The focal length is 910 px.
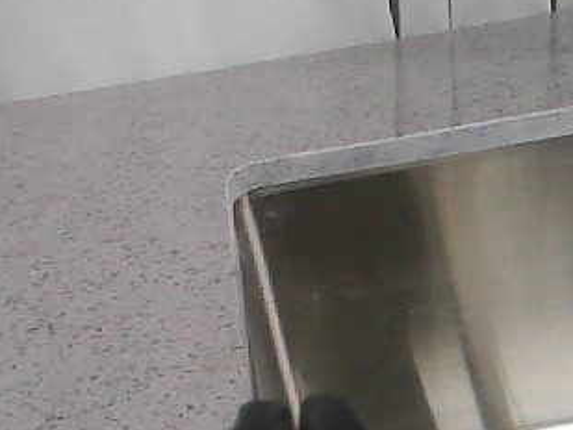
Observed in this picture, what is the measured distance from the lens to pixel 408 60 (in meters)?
0.59

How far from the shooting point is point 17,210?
469 millimetres

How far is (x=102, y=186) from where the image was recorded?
1.583 ft

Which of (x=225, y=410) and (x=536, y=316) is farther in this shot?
(x=536, y=316)

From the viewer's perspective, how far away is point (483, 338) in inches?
20.30

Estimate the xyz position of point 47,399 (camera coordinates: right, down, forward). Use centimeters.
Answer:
(-8.3, 6.4, 31.6)

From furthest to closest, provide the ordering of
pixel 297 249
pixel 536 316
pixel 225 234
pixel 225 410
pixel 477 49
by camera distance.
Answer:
pixel 477 49 > pixel 536 316 > pixel 297 249 > pixel 225 234 > pixel 225 410

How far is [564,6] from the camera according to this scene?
25.12 inches

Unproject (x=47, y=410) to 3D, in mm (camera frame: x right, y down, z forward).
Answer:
(-81, 66, 309)

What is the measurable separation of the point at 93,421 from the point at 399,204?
213 millimetres

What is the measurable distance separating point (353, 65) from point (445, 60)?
60mm

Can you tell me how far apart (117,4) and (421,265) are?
287mm

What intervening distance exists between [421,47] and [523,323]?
0.20 metres

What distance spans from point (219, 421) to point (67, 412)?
0.06 metres

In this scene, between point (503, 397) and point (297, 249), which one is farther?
point (503, 397)

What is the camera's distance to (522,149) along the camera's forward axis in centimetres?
45.8

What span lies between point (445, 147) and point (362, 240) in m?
0.06

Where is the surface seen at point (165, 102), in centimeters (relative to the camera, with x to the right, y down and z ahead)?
(-7.7, -7.2, 58.5)

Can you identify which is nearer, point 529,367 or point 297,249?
point 297,249

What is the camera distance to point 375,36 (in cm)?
63.5

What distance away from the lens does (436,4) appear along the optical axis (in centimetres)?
63.1

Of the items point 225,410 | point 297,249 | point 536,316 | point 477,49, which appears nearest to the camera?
point 225,410

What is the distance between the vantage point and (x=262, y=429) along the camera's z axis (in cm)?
10.6
